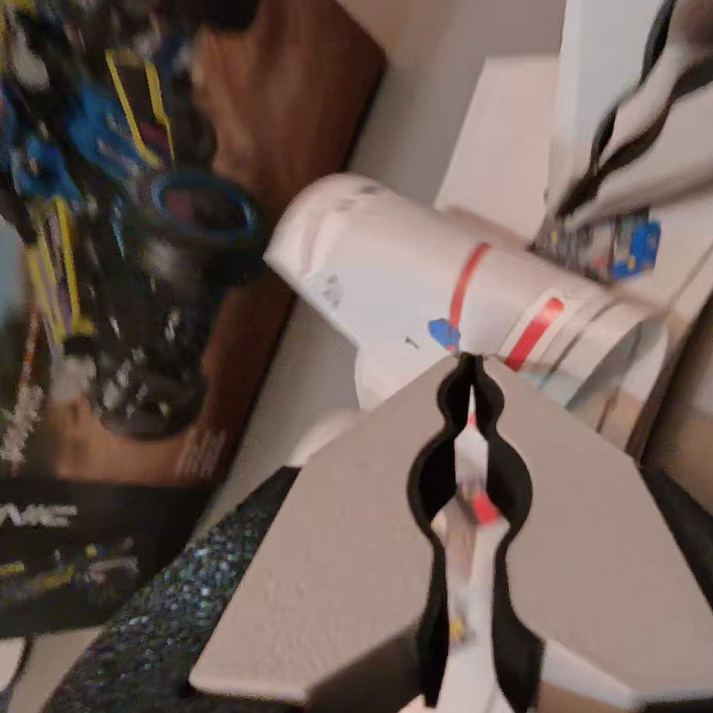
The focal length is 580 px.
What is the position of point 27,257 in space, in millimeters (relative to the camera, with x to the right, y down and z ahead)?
(-89, -26, 194)

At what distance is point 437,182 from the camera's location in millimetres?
219

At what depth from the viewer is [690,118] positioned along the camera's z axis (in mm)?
124

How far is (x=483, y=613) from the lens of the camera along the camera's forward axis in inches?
5.66

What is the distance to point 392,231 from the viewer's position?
16.2cm

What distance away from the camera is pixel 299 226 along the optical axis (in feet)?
0.571

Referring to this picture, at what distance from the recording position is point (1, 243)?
0.623 feet

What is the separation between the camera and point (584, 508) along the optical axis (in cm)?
8.1

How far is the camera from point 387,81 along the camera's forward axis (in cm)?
25.1

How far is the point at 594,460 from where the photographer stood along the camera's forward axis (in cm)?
9.1
